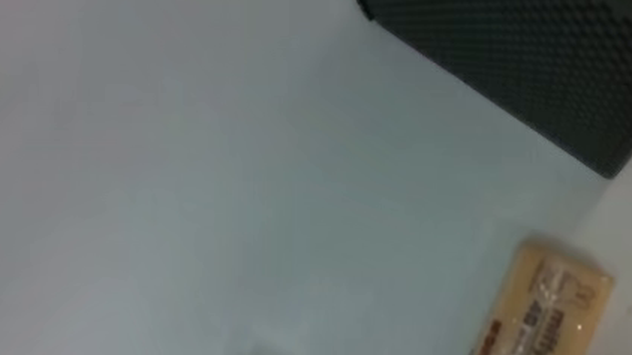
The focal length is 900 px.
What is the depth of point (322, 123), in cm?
21.3
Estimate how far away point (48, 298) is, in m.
0.217
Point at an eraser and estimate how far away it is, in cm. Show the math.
Position in the image: (541, 322)
Edges: (492, 299), (589, 341)
Span in pixels = √((589 - 492)² + (341 - 299)²) = 106 px
Physical span ≈ 2.2 cm
Distance = focal length · physical span / span in pixels = 900 · 2.2 / 106 = 18.7 cm
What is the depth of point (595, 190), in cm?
20.6
